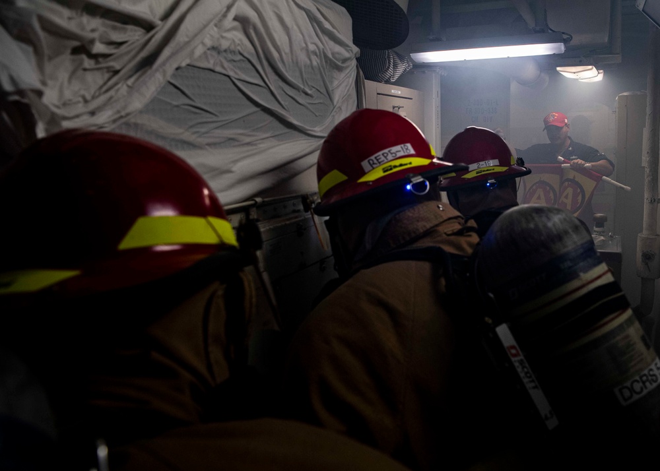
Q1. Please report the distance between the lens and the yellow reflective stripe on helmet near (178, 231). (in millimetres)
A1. Depth: 690 millimetres.

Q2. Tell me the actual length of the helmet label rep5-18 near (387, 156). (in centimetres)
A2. Best guess, 10.7 centimetres.

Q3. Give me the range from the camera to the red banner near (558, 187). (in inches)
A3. The camera is 117.8 inches from the red banner near (558, 187).

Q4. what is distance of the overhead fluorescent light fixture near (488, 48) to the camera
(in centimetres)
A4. Roughly 219.0 centimetres.

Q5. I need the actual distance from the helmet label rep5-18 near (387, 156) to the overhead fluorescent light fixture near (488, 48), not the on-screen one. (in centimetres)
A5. I get 127.7 centimetres.

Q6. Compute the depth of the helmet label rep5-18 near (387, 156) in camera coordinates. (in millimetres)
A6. Maybe 1150 millimetres.

